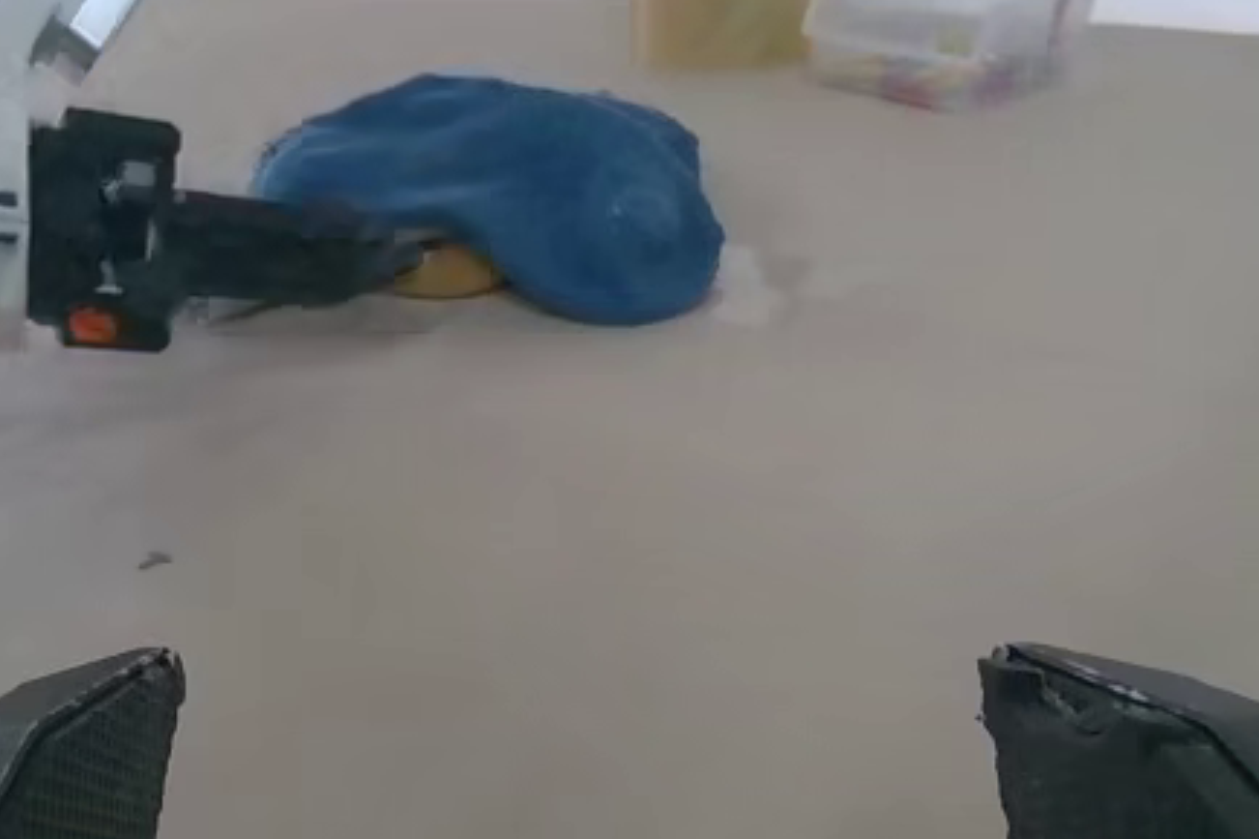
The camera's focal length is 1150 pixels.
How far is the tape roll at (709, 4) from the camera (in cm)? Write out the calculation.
True size ≈ 9.8 cm
Opposite edges: (630, 4), (807, 4)
Apparent size = 807 - 630 = 177 px
Depth = focal length × true size / apparent size = 1150 × 9.8 / 177 = 63.7 cm
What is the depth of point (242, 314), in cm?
39.8
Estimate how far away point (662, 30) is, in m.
0.617
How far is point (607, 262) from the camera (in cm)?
36.7
